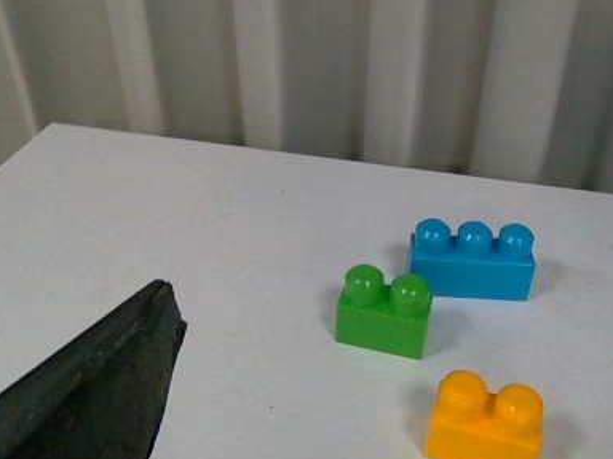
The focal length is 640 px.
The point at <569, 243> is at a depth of 563 mm.
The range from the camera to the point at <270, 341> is 470 mm.
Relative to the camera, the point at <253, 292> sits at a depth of 513 mm.
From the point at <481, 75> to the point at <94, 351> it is 622 mm.
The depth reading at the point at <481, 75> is 642 mm.
